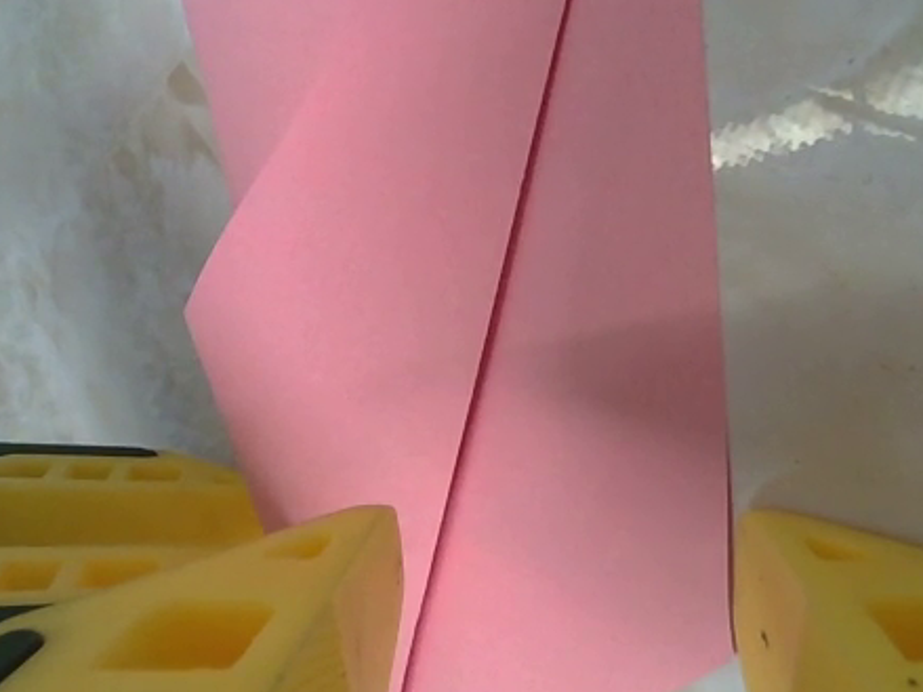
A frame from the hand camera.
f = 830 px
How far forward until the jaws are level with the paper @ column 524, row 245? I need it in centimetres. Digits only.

2.2

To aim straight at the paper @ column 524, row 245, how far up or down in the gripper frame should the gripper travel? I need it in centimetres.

2.7 up

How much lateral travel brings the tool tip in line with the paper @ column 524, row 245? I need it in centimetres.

0.6 to the left

